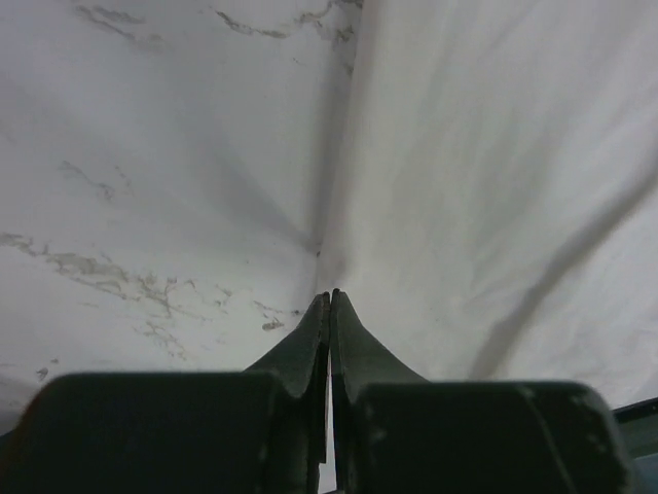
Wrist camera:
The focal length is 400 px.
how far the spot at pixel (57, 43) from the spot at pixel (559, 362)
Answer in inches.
11.3 inches.
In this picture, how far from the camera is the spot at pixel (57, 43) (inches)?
3.9 inches.
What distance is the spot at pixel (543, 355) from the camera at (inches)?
9.6 inches.
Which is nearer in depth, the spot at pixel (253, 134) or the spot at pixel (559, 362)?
The spot at pixel (253, 134).
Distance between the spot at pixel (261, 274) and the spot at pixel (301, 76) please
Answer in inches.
3.4 inches.
